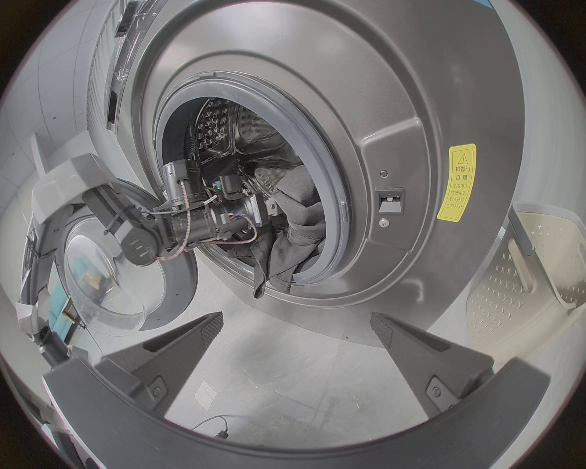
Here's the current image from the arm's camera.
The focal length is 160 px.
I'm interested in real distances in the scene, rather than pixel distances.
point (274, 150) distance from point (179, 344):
47.6 cm.
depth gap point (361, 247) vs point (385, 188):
4.8 cm.
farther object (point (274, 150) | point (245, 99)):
Point (274, 150).
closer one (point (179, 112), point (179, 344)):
Point (179, 344).
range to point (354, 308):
24.2 cm.
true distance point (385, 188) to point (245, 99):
12.6 cm.
